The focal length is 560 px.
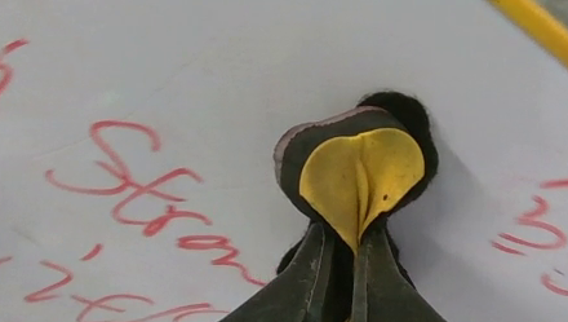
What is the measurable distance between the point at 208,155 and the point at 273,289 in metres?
0.077

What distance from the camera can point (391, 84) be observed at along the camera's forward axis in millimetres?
136

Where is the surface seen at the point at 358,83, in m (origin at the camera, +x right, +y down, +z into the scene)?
(0.019, -0.019, 0.140)

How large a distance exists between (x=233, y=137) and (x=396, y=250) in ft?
0.191

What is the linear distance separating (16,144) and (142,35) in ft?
0.224

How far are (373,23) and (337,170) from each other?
3.5cm

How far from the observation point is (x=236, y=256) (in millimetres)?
187

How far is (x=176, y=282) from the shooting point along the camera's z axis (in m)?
0.205

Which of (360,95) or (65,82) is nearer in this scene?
(360,95)

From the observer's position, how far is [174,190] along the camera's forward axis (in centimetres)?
18.2

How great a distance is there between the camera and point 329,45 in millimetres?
137

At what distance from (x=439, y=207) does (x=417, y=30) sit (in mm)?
51

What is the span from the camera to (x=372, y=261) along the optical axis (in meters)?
0.110

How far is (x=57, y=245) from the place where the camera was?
21.6 cm

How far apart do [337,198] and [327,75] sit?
0.033 meters

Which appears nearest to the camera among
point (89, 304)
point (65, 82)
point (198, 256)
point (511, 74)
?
point (511, 74)

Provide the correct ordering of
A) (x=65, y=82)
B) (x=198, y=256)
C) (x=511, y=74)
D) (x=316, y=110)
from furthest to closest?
(x=198, y=256), (x=65, y=82), (x=316, y=110), (x=511, y=74)

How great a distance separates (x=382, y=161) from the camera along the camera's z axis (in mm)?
130

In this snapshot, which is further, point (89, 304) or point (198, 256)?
point (89, 304)

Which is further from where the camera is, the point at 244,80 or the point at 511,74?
the point at 244,80

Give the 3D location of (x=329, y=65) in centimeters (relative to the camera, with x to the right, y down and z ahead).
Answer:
(1.2, -2.4, 14.0)

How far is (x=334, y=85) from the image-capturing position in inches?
5.60

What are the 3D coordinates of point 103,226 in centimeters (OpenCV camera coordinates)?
(-6.0, 2.3, 20.2)
